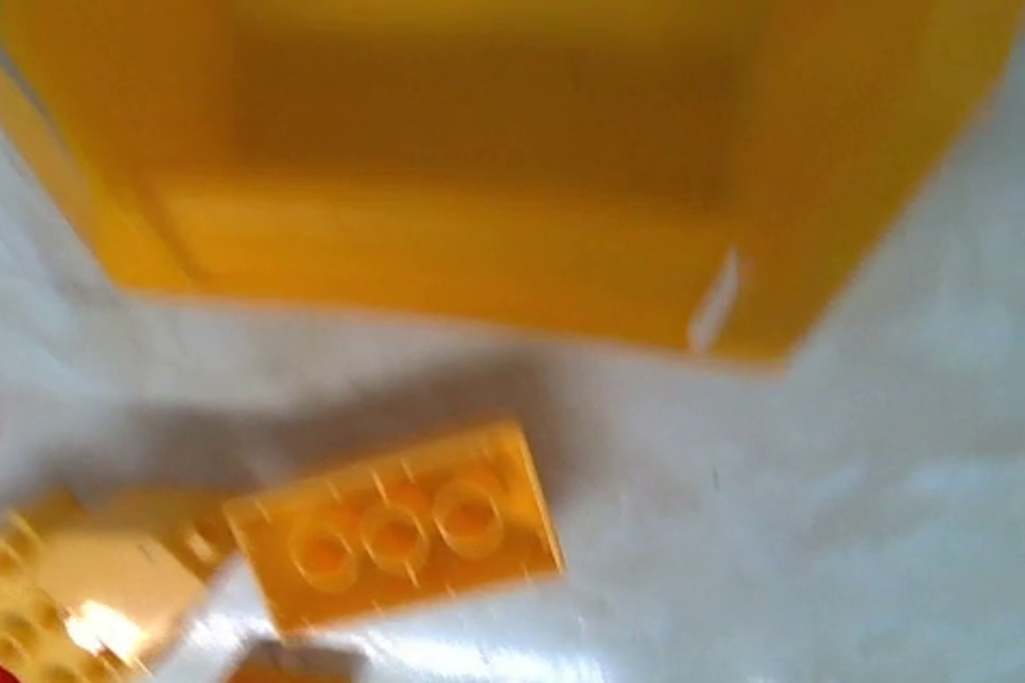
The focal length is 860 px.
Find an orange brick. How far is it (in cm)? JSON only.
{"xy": [399, 525], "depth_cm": 17.6}
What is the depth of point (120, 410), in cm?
20.1
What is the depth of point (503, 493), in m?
0.17
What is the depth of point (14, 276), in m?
0.20
